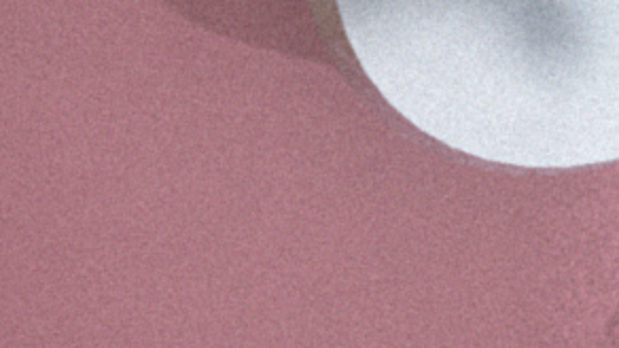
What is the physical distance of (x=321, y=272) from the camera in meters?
0.18

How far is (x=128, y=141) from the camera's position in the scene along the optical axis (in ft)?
0.53

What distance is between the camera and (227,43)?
0.15 meters

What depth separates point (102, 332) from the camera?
187 mm
